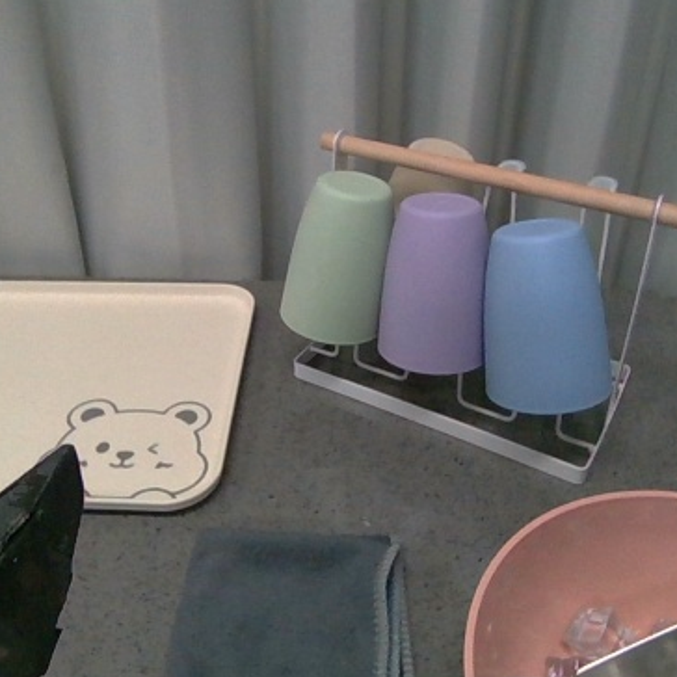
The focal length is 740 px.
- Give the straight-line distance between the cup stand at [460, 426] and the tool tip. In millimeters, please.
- About 443 mm from the cup stand at [460, 426].
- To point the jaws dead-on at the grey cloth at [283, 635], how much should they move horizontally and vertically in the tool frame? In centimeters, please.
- The gripper should go 2.3 cm to the left and 27.3 cm down.
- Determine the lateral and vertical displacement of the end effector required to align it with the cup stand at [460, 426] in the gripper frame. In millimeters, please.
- The in-plane displacement from the gripper axis to the cup stand at [460, 426] amounts to 97 mm to the right and 273 mm down.
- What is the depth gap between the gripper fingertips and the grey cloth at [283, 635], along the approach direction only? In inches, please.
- It's 6.6 in.
